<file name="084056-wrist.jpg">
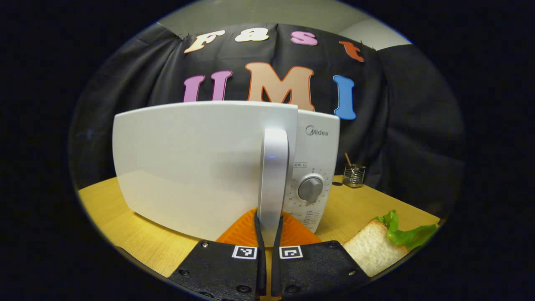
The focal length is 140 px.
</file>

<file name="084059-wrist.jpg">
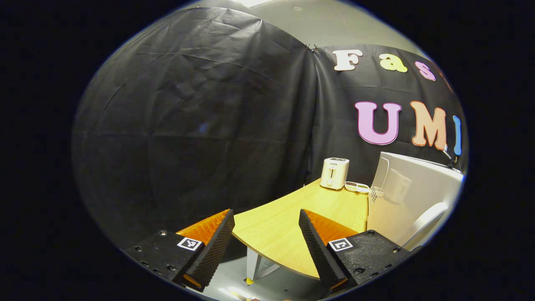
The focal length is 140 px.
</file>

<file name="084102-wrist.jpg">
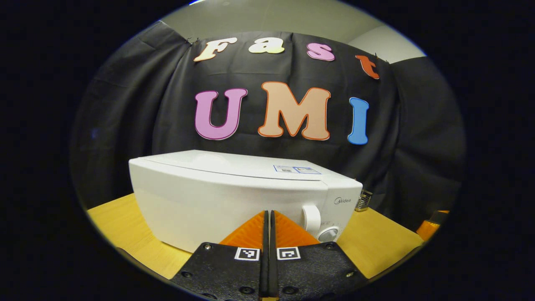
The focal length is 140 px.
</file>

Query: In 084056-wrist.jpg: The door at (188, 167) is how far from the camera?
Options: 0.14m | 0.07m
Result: 0.14m
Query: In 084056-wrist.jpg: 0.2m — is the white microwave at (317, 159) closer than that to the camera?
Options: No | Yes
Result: Yes
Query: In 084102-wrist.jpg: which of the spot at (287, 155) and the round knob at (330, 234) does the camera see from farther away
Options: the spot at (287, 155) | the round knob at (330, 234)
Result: the spot at (287, 155)
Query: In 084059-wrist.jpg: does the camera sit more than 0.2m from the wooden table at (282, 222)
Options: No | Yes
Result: Yes
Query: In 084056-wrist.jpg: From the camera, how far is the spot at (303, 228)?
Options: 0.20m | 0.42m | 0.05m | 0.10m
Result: 0.10m
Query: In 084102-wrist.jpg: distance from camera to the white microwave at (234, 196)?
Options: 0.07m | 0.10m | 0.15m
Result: 0.15m
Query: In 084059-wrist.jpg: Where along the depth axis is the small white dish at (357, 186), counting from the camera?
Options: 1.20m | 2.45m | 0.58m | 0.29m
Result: 0.58m
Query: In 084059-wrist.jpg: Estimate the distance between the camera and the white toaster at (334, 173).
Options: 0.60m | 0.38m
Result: 0.60m
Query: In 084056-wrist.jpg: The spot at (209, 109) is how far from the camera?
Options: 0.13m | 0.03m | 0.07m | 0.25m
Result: 0.13m
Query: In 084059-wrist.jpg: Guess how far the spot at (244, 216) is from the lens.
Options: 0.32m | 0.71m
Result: 0.32m
